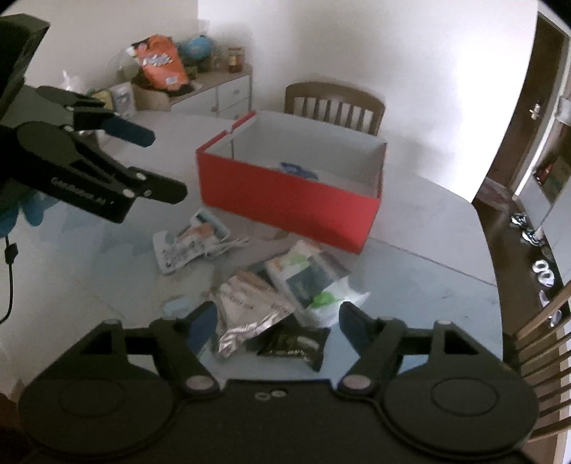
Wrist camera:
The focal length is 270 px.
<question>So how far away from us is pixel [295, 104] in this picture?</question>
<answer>1.111 m</answer>
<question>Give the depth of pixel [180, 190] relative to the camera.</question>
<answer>0.196 m</answer>
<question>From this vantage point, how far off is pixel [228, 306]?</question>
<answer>0.282 m</answer>
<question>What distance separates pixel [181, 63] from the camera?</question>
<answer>0.693 m</answer>
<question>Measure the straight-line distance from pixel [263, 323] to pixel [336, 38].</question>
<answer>1.193 m</answer>
